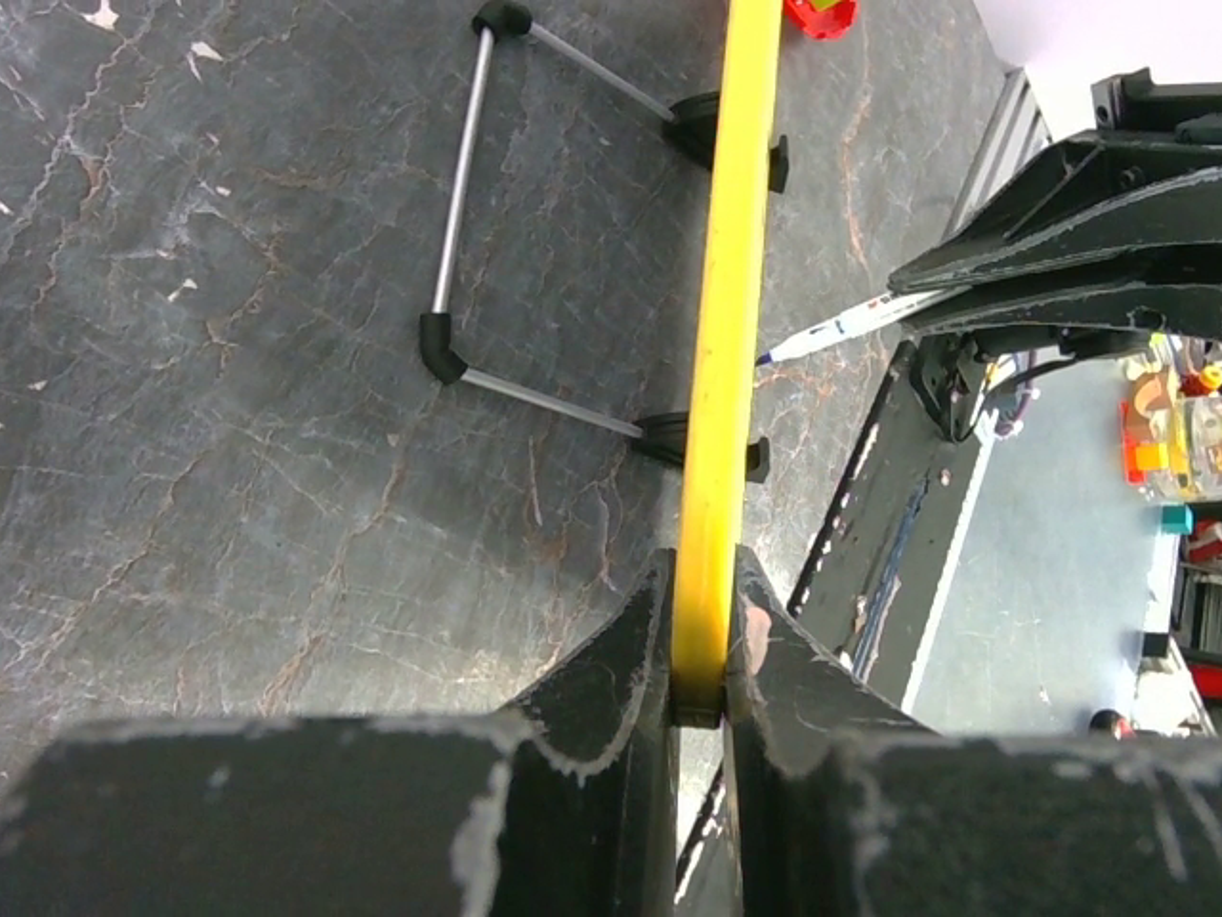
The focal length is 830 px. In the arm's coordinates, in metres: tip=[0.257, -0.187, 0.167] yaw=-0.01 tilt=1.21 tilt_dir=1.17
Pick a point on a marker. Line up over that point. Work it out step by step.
Marker: at (890, 306)
Where the gripper would land: (344, 580)
Offset right in the image ≈ 0.140 m
Offset up in the image ≈ 0.094 m
Image right, in the arm's axes = (cos(yaw), sin(yaw)) = (cos(-0.01), sin(-0.01)) = (1.000, -0.010)
Image up, in the arm's axes = (-sin(yaw), cos(yaw)) = (0.010, 1.000)
Move = offset right × image right + offset up × image up = 0.140 × (1.000, -0.010) + 0.094 × (0.010, 1.000) = (0.141, 0.093) m
Target = tip + move = (0.257, -0.187) + (0.141, 0.093) = (0.398, -0.094) m
Length of the move = √(0.141² + 0.093²) = 0.169 m
Already lined up (within 0.02 m)? 0.169 ≥ 0.02, so no
